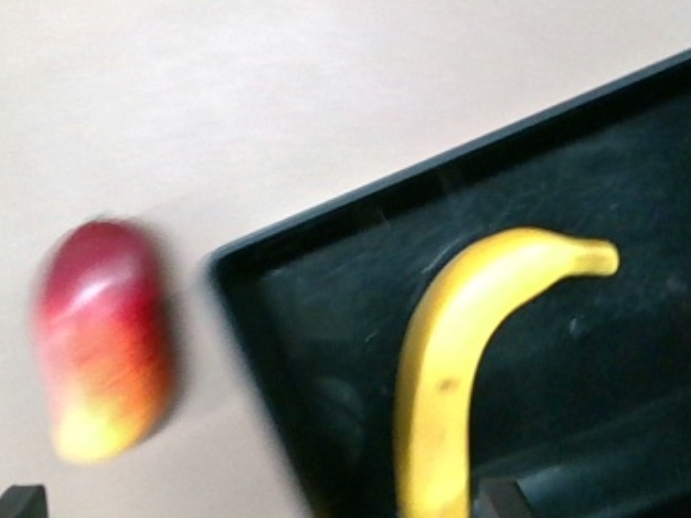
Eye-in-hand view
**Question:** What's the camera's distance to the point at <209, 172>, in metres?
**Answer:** It's 0.387 metres away.

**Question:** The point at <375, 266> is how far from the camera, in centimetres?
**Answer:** Roughly 39.4 centimetres.

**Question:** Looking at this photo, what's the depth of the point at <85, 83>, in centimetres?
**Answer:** 37.8 centimetres, roughly.

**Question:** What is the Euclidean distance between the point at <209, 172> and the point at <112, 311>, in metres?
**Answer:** 0.093 metres

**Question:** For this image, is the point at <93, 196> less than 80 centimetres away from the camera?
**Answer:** Yep.

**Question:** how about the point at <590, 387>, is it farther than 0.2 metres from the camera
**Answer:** Yep.

